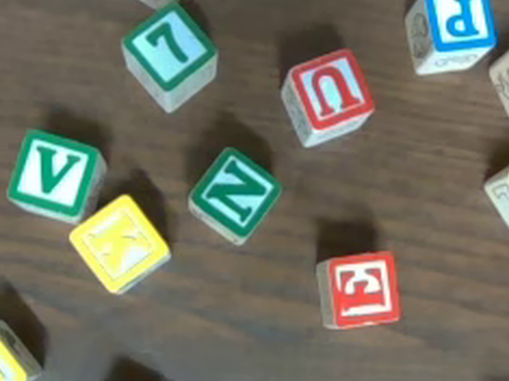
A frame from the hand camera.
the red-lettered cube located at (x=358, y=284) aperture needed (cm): 3
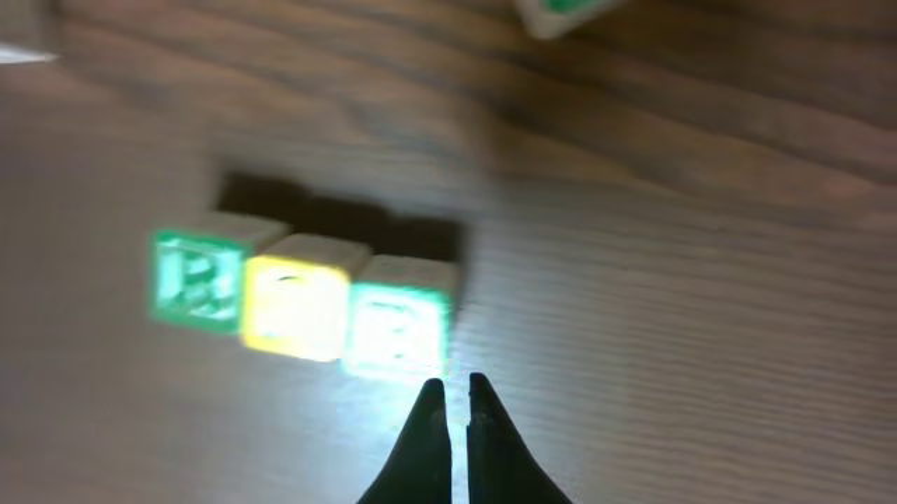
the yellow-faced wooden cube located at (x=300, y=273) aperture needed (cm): 3
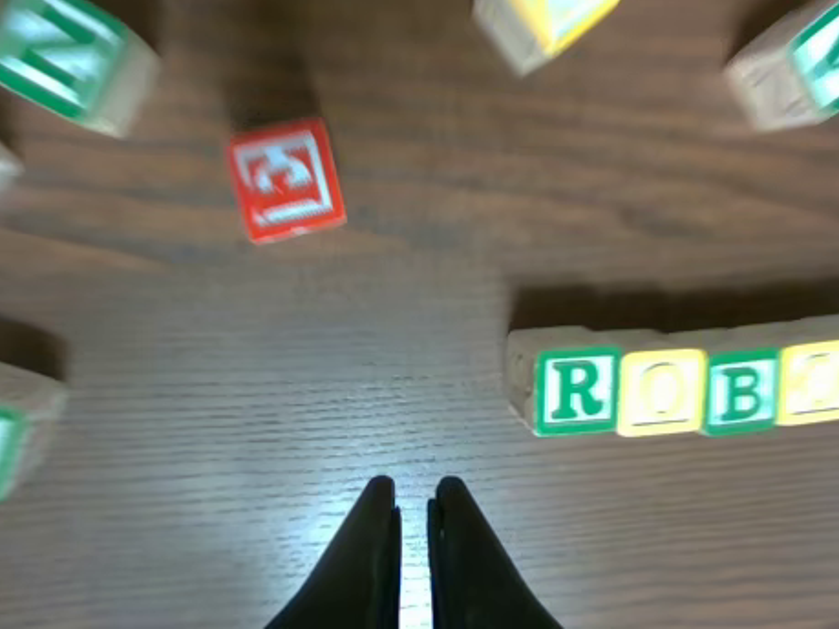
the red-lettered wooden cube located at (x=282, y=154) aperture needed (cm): 3
